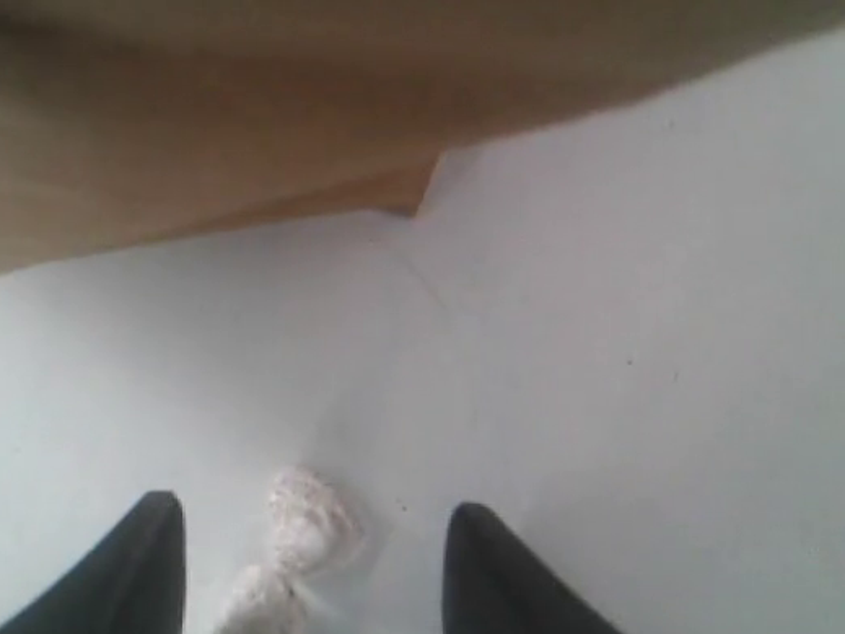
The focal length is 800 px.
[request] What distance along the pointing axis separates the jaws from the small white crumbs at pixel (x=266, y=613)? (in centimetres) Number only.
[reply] 1.2
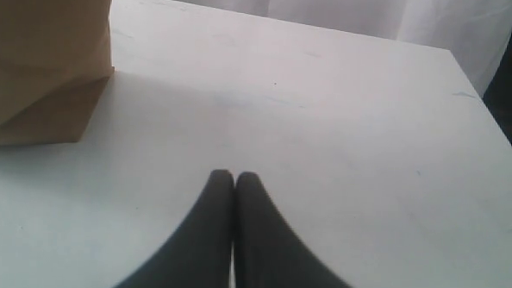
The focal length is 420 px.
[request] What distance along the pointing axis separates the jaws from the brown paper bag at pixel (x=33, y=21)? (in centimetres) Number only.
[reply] 21.2
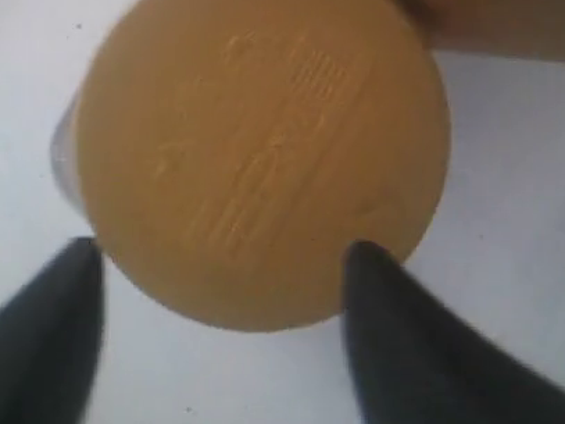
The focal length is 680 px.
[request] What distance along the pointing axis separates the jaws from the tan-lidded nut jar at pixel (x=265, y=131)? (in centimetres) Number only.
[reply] 3.9
